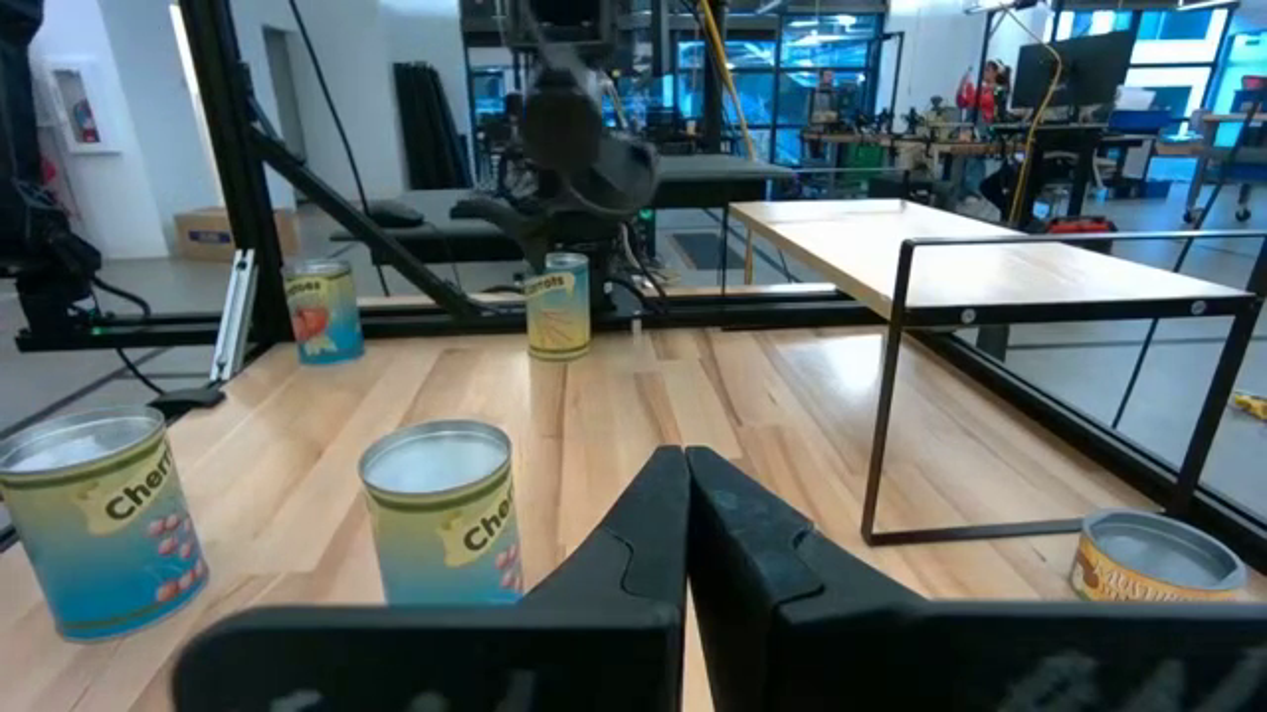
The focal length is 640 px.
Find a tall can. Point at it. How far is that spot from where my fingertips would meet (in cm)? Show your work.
Where the fingertips would meet: pixel (690, 470), depth ≈ 10.9 cm
Tall can: pixel (323, 309), depth ≈ 64.5 cm
Ahead = object depth - fingertip depth = 64.5 - 10.9 = 53.6 cm
Right of the fingertips ≈ -31.8 cm
Down from the fingertips ≈ -7.1 cm
Distance = sqrt(ahead^2 + right^2 + down^2) = sqrt(53.6^2 + (-31.8)^2 + (-7.1)^2) = 62.7 cm
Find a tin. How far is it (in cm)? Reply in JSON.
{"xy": [1145, 560], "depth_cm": 32.3}
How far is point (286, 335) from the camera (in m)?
0.729
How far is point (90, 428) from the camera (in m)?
0.316
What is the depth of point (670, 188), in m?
1.104
